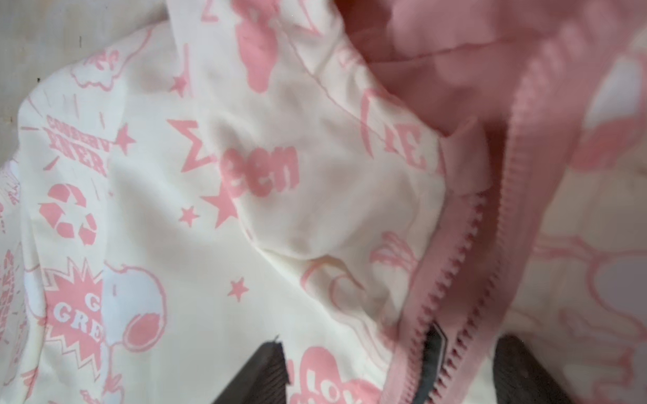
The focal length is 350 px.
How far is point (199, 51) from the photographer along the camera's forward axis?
10.8 centimetres

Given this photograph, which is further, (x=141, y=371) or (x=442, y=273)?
(x=141, y=371)

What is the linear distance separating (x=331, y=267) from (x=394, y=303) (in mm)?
23

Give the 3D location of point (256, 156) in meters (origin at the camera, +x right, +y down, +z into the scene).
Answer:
(-0.019, -0.014, 0.113)

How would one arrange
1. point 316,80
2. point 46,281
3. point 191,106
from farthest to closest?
point 46,281
point 191,106
point 316,80

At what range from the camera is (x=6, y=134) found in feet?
1.107

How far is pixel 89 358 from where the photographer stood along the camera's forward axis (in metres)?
0.225

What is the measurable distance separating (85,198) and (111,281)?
0.049 metres

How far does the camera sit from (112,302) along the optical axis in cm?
16.2

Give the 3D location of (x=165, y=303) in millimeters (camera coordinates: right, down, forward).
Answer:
(-60, 36, 154)

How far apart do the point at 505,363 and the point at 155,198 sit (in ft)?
0.446

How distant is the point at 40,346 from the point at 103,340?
107mm

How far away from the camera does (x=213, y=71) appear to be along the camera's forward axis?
107mm

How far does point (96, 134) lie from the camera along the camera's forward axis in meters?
0.163

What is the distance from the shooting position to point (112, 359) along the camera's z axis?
163 mm

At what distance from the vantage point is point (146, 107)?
0.484 ft

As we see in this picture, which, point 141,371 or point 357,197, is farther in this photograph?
point 141,371

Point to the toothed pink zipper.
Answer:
(459, 280)
